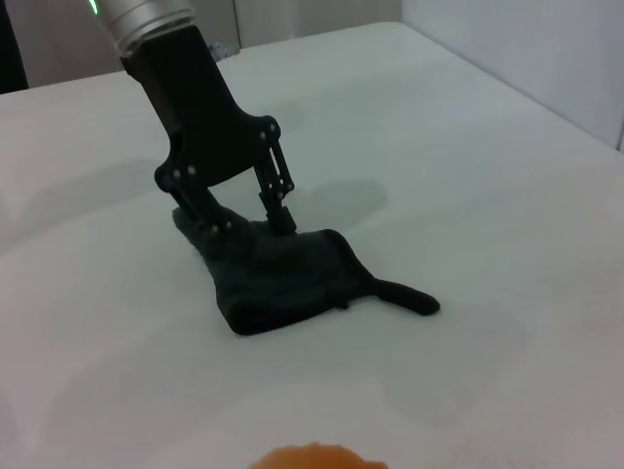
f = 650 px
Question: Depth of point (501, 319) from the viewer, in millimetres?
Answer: 404 mm

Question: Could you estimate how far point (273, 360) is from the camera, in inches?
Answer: 15.2 in

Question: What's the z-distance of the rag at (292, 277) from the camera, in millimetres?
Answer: 417 mm

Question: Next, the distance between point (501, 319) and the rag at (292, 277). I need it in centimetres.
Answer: 13.3 cm

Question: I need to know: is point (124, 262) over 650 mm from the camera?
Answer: no

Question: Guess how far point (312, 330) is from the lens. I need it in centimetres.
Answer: 40.3 cm

